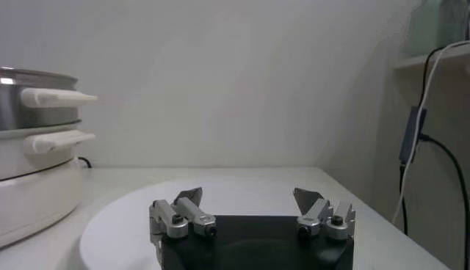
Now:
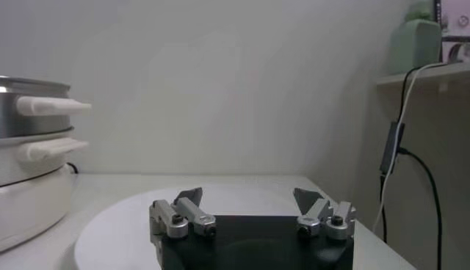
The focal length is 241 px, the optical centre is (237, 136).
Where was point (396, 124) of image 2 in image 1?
[417, 108]
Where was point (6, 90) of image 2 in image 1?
[12, 82]
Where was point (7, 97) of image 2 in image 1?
[13, 89]
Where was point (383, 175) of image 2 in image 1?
[403, 165]
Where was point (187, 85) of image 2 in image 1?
[195, 76]
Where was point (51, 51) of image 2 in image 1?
[60, 47]
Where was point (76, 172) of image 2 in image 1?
[90, 167]
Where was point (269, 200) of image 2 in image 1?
[281, 191]
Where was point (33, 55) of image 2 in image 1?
[44, 52]
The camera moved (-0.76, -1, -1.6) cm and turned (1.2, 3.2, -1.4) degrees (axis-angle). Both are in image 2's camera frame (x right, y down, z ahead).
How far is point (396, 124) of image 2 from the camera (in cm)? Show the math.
Same point in image 1: (417, 108)
Lens distortion: small
Corrected for the turn = (417, 108) rotated by (-1.2, -3.2, 1.4) degrees = (397, 118)
Shift in y = 118 - 124 = -6 px, too small to triangulate
Depth by eye ~ 54.3 cm
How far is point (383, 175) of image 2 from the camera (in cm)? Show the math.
Same point in image 1: (403, 165)
Lens distortion: small
Corrected for the turn = (403, 165) rotated by (-1.2, -3.2, 1.4) degrees = (384, 173)
Shift in y = 173 - 175 = -2 px, too small to triangulate
Depth by eye ~ 58.1 cm
